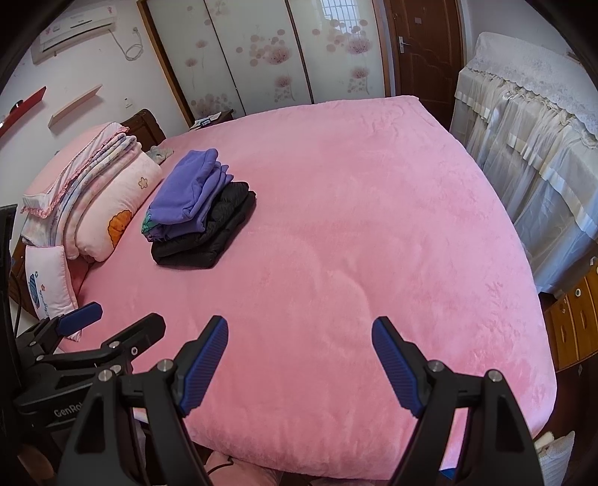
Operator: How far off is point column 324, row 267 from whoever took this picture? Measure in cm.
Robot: Approx. 49.9cm.
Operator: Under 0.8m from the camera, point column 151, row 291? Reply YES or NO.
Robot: YES.
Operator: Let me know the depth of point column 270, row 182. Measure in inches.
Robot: Approx. 30.2in.
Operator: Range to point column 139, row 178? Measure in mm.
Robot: Approx. 894mm.
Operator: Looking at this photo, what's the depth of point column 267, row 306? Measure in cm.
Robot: Approx. 47.2cm.
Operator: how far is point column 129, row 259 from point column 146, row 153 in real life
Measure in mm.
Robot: Approx. 1101mm.
